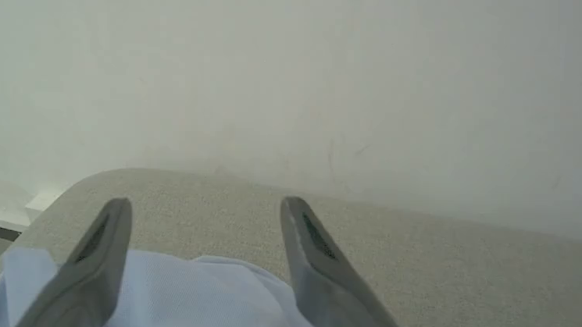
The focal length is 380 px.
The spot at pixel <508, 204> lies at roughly 21 inches from the camera.
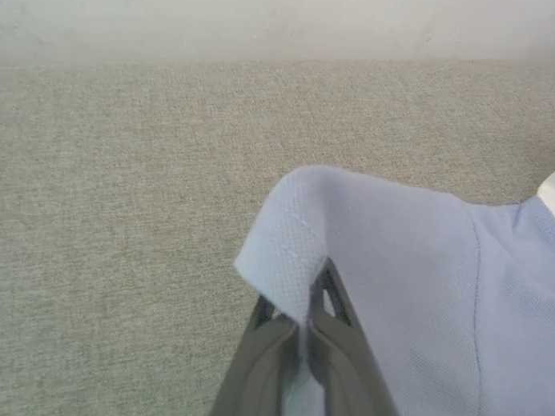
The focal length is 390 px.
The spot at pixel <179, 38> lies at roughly 14 inches from the camera.
